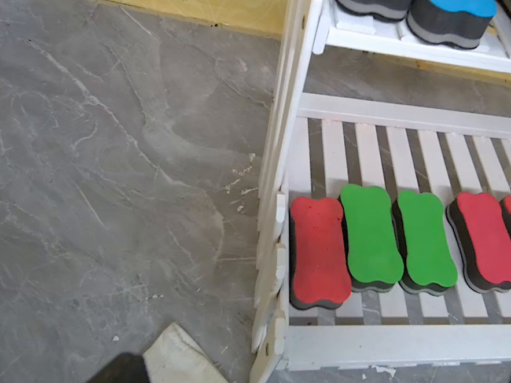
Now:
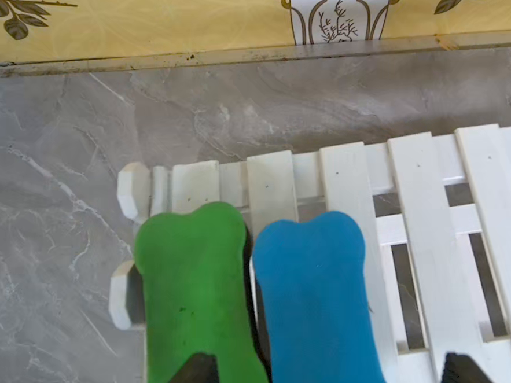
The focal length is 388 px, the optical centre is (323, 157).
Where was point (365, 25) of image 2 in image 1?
hidden
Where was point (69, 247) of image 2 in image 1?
[74, 130]
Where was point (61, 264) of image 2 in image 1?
[62, 142]
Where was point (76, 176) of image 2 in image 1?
[93, 77]
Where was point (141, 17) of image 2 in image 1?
out of view
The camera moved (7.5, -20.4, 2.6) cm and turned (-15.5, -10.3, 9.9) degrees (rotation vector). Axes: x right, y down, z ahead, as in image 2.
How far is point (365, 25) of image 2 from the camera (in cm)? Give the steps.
In image 1: hidden, so can't triangulate
Depth ≈ 53.2 cm
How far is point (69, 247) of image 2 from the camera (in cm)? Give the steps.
In image 1: (74, 130)
Lens distortion: small, but non-square pixels can throw off triangulation
Depth ≈ 43.7 cm
